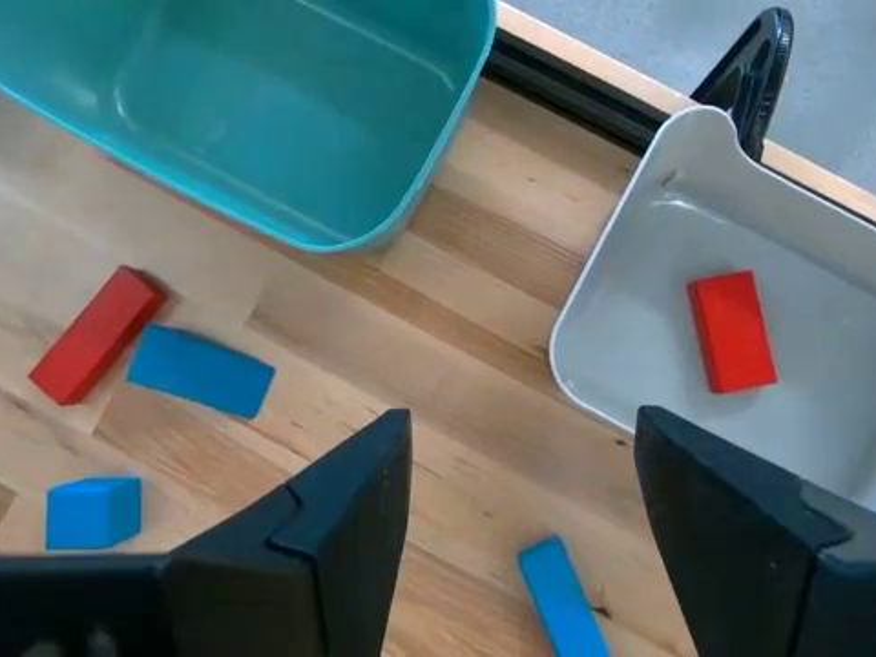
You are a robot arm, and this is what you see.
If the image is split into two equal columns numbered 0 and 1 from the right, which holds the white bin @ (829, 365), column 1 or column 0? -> Column 0.
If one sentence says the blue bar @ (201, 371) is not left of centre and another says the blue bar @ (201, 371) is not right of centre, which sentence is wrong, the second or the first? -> The first.
